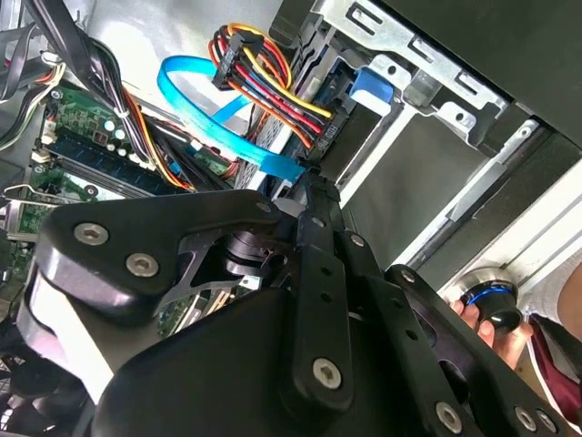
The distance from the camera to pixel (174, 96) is 0.16 meters.
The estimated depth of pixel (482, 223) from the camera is 0.16 meters.
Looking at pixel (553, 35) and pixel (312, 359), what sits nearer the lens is pixel (312, 359).
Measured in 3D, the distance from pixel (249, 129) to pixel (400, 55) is 0.13 meters.
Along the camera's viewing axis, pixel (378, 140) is 0.16 meters out.
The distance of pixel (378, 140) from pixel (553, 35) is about 0.07 meters.
